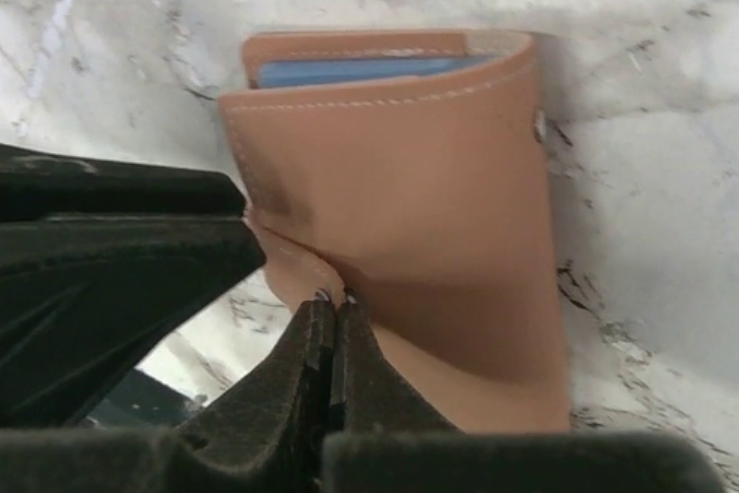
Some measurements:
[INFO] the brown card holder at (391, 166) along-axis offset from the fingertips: 0.9 cm
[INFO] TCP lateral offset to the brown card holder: right 1.1 cm
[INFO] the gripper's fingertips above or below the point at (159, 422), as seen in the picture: above
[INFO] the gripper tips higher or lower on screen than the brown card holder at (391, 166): lower
